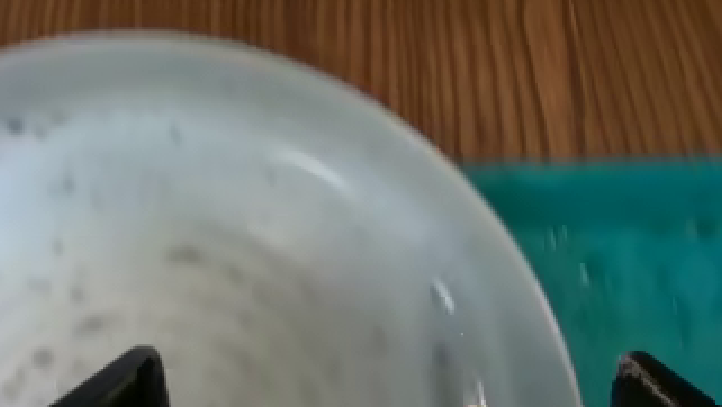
pixel of the light-blue-rimmed plate ... (x=122, y=282)
